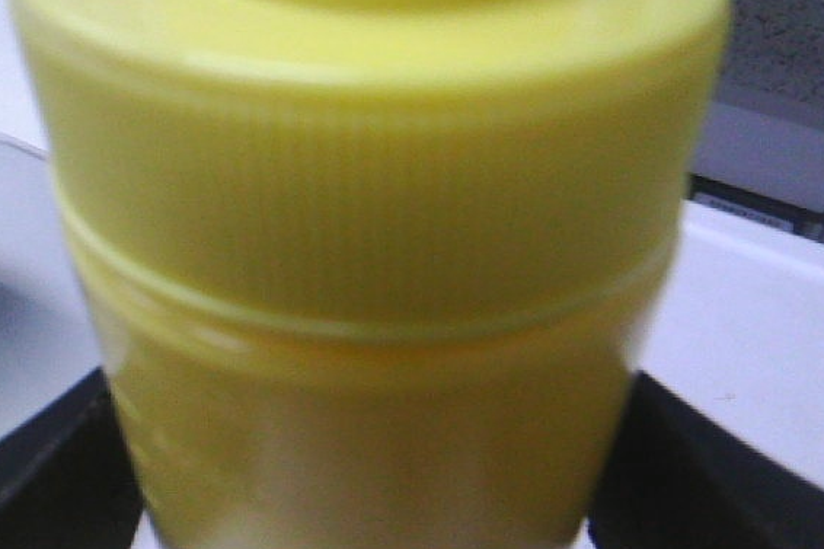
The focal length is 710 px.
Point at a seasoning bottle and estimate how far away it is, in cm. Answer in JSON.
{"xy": [374, 117], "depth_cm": 11.4}
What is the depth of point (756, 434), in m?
0.216
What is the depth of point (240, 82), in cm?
11.8
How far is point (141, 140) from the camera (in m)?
0.126
